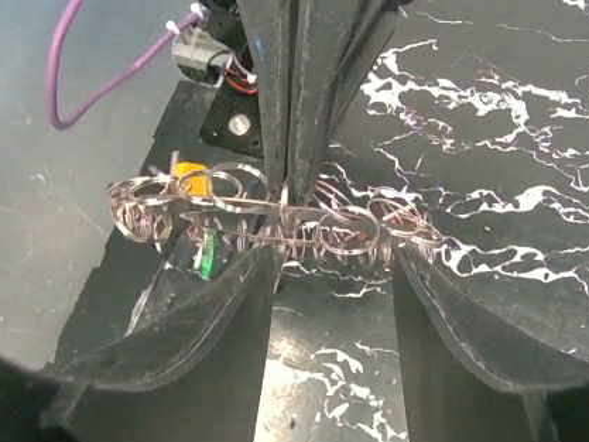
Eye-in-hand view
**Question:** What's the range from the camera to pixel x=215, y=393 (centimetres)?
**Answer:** approximately 8.1 centimetres

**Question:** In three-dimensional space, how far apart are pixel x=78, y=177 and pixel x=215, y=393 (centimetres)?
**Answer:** approximately 47.5 centimetres

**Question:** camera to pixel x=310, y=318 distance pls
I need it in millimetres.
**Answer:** approximately 436 millimetres

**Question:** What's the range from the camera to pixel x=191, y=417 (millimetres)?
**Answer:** approximately 68 millimetres

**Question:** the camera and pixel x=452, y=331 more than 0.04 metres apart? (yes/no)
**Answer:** yes

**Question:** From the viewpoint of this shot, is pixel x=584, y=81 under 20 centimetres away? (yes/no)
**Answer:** no

